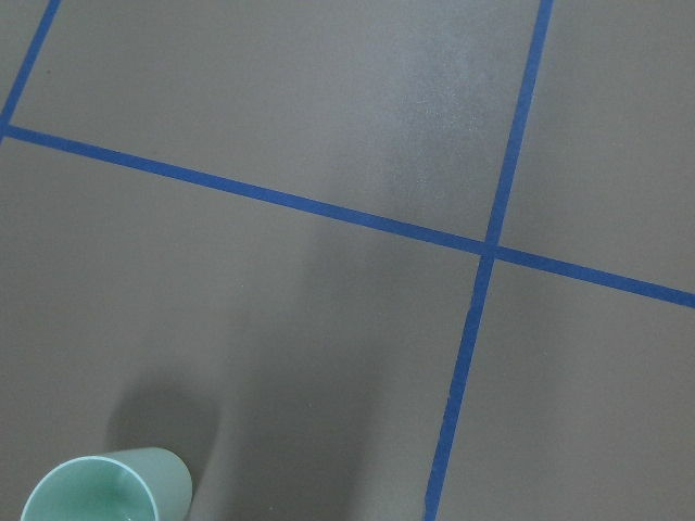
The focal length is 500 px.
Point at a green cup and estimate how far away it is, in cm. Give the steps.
Pixel: (112, 480)
Edge pixels: (38, 484), (191, 484)
Size in pixels = 191 - 38 = 153 px
Physical size ≈ 9.4 cm
Distance from the camera = focal length * physical size / size in pixels = 500 * 9.4 / 153 = 30.7 cm
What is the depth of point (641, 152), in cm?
37.7
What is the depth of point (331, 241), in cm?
37.7
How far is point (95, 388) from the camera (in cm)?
36.5
